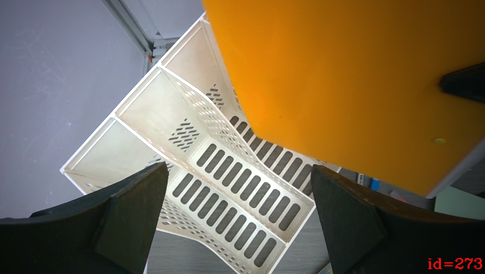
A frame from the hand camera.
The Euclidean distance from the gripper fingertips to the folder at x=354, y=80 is 5.0 inches.
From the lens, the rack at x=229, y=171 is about 20.5 inches away.
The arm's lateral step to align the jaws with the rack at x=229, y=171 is 1.0 inches to the left.
